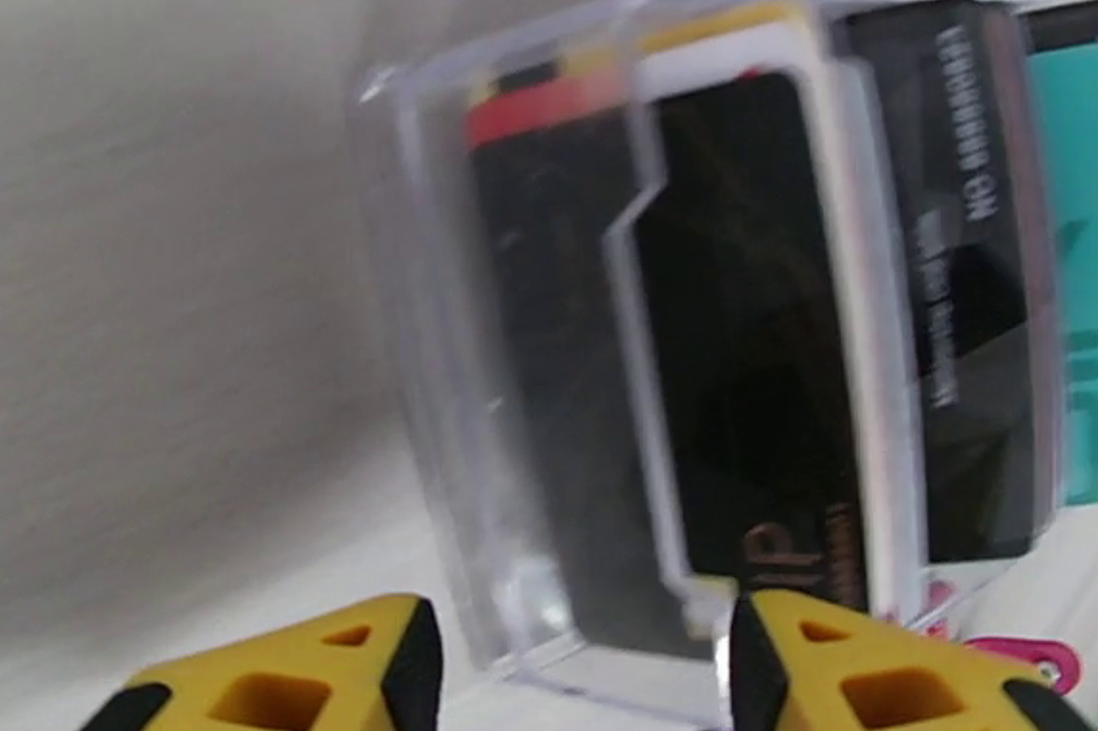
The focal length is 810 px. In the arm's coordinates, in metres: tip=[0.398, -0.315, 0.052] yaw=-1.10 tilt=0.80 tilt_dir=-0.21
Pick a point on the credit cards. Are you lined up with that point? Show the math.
Credit cards: pixel (764, 336)
Spot straight below the gripper: (440, 580)
Offset right in the picture ≈ 0.024 m
Offset up in the picture ≈ 0.040 m
Picture right, in the arm's axes = (cos(yaw), sin(yaw)) = (cos(-1.10), sin(-1.10)) = (0.454, -0.891)
Picture up, in the arm's axes = (-sin(yaw), cos(yaw)) = (0.891, 0.454)
Move = offset right × picture right + offset up × picture up = 0.024 × (0.454, -0.891) + 0.040 × (0.891, 0.454) = (0.047, -0.003) m
Goal = tip + move = (0.398, -0.315) + (0.047, -0.003) = (0.445, -0.318) m
Distance to move = √(0.047² + (-0.003)²) = 0.047 m
Lined up (within 0.02 m)? 0.047 ≥ 0.02, so no
